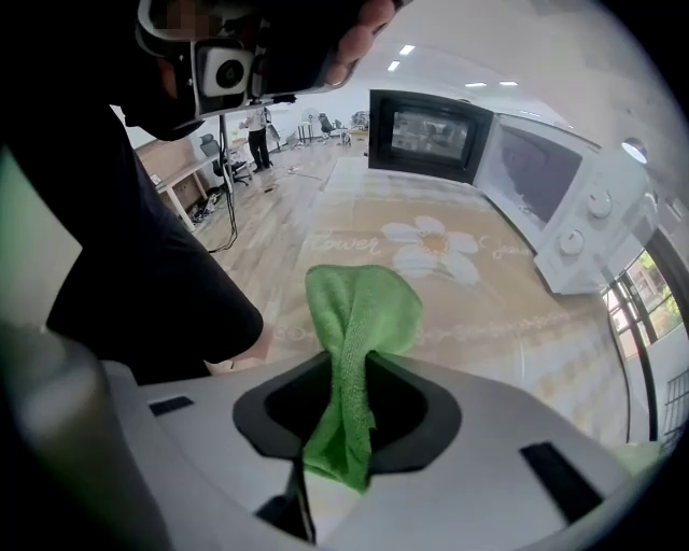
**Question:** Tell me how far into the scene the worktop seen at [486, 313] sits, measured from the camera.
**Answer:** The depth at the worktop seen at [486, 313] is 169 mm.

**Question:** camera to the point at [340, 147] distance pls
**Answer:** The point at [340, 147] sits 3737 mm from the camera.

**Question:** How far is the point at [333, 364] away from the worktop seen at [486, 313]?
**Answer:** Taking depth into account, the point at [333, 364] and the worktop seen at [486, 313] are 199 mm apart.

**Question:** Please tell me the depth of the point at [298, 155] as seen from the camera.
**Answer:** Along the camera's viewing axis, the point at [298, 155] is 3517 mm out.

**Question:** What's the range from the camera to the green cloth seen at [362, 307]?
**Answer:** From where the picture was taken, the green cloth seen at [362, 307] is about 107 mm away.

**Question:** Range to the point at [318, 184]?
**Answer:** The distance from the camera to the point at [318, 184] is 2173 mm.

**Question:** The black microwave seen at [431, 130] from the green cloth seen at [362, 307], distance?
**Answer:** Between the black microwave seen at [431, 130] and the green cloth seen at [362, 307], the distance is 534 mm.

